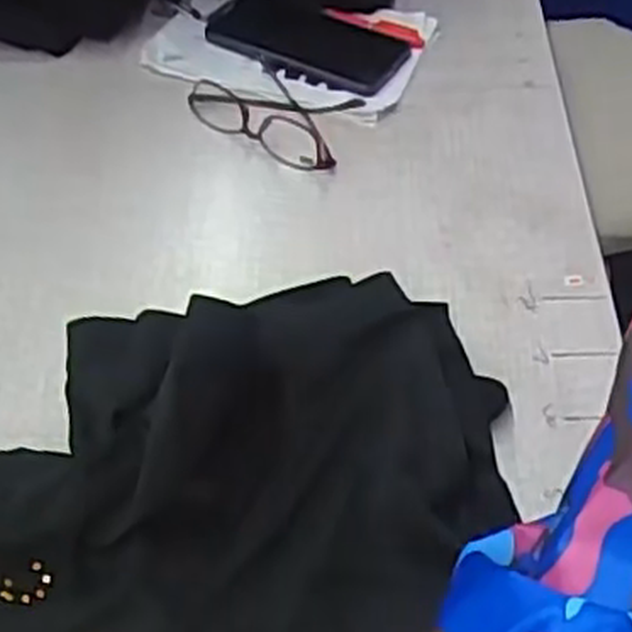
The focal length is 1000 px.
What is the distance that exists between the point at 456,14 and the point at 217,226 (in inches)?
13.59

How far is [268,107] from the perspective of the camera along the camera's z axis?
0.805 meters

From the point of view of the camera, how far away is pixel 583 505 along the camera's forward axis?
0.351 meters

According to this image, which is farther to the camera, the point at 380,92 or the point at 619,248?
the point at 619,248

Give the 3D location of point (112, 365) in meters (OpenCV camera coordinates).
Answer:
(-0.108, 0.026, 0.538)

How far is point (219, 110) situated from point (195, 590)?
0.452 meters

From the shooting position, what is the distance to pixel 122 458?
0.480 metres

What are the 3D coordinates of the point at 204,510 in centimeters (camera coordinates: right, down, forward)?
(-5.3, 9.3, 47.5)

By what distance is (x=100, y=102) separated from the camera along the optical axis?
831mm

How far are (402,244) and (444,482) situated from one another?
0.759 feet

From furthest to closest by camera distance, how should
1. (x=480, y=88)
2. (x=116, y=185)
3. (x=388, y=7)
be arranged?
(x=388, y=7) > (x=480, y=88) > (x=116, y=185)

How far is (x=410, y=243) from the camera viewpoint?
702mm

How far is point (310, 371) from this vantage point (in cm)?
52.9

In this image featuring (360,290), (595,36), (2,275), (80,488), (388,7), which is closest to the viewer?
(80,488)

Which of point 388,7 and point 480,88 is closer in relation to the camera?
point 480,88

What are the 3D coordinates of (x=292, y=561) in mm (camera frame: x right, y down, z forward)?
(-11, 119, 479)

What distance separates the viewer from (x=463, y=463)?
521 millimetres

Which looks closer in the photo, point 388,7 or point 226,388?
point 226,388

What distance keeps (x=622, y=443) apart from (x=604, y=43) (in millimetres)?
995

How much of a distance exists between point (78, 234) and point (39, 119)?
0.143 m

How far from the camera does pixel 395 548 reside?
0.491 meters

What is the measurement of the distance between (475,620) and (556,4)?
4.157 ft

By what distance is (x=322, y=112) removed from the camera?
800 mm
